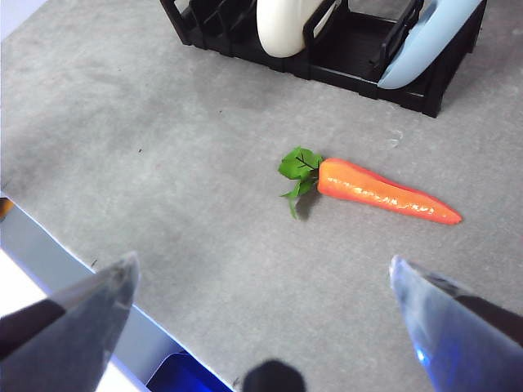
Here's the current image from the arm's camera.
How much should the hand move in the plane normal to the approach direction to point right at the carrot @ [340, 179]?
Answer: right: 2.9 inches, down: 1.8 inches
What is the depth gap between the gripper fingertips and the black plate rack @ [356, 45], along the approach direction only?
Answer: 16.1 inches
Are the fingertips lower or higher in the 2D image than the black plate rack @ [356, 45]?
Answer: lower
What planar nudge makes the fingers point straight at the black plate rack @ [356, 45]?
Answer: right: 4.6 inches, up: 3.1 inches
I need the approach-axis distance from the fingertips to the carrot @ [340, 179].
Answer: 9.3 inches
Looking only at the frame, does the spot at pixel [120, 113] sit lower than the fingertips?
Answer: no
